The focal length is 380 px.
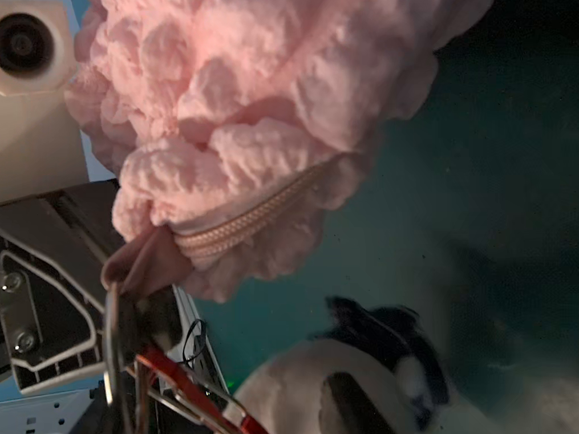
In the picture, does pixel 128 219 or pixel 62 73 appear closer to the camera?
pixel 128 219

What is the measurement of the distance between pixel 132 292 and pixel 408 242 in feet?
0.518

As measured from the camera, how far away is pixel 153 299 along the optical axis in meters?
0.095

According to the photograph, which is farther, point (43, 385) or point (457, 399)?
point (457, 399)

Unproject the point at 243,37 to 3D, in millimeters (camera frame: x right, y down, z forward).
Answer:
(-10, -36, 80)

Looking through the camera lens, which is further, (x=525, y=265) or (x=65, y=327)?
(x=525, y=265)

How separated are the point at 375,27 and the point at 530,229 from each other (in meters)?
0.120

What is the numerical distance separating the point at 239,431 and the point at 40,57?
0.135 meters

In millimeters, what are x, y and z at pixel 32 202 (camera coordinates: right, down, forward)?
(-99, -5, 132)

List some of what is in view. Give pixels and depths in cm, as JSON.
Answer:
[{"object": "red clasp", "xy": [198, 393], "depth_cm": 11.2}]

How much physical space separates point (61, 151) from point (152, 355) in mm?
92

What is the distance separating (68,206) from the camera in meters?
0.134

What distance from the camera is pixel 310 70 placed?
0.075 metres

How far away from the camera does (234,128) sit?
0.079 meters

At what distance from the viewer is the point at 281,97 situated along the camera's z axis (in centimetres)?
8.0

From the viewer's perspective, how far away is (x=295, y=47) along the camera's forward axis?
79mm

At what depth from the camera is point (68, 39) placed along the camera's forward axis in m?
0.123

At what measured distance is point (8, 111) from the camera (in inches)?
4.80
